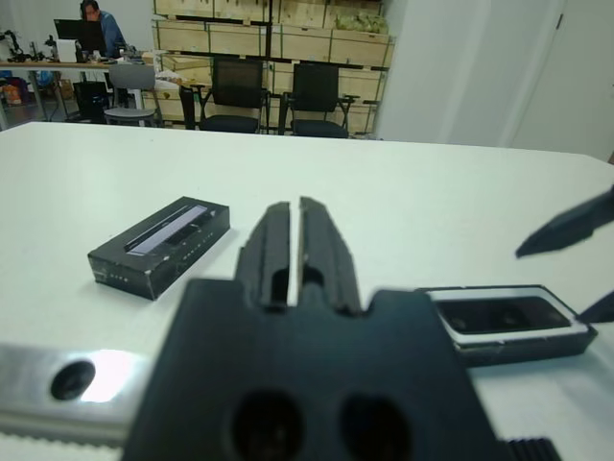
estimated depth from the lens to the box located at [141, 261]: 19.7 centimetres
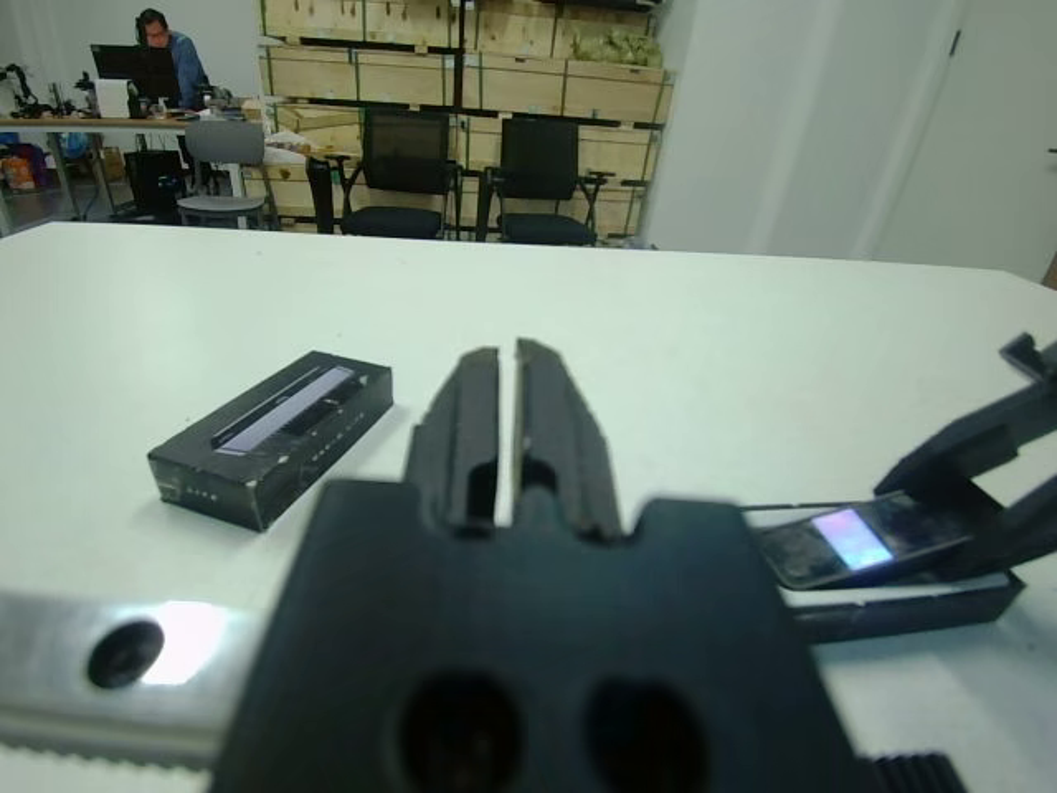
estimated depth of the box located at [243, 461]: 19.9 centimetres
